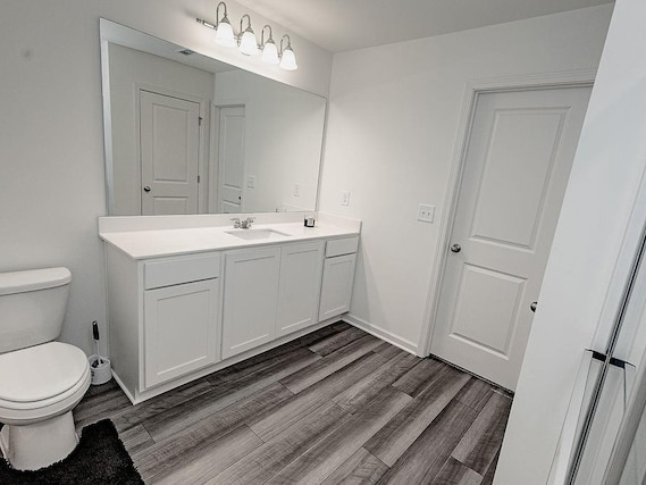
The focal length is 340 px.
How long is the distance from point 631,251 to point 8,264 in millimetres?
2528

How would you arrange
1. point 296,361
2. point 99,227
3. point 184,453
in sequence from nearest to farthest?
point 184,453 → point 99,227 → point 296,361

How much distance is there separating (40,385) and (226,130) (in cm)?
180

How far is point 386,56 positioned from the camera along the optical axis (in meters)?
2.63

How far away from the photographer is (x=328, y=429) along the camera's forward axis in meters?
1.85

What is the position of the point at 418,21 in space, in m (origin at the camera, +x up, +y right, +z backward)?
(1.43, 0.62, -2.17)

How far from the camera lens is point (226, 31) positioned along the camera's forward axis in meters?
2.12

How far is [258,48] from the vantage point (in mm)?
2416

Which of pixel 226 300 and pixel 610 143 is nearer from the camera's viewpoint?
pixel 610 143

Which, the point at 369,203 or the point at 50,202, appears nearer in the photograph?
the point at 50,202

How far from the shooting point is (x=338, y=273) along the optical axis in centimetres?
291

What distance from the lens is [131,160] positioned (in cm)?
204

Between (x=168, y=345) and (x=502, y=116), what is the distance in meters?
2.49

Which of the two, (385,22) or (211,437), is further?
(385,22)

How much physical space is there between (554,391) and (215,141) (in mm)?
2350

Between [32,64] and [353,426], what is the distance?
244 centimetres

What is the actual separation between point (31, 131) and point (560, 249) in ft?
7.63

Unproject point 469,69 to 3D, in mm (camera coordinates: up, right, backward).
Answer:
(1152, 980, -2230)

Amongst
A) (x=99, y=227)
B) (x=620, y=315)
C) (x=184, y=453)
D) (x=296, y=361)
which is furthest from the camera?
(x=296, y=361)

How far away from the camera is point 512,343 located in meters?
2.26

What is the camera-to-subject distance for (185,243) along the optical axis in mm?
2000

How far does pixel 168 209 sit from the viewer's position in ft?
7.48

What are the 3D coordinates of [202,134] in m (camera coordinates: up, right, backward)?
(0.74, -0.82, -2.35)
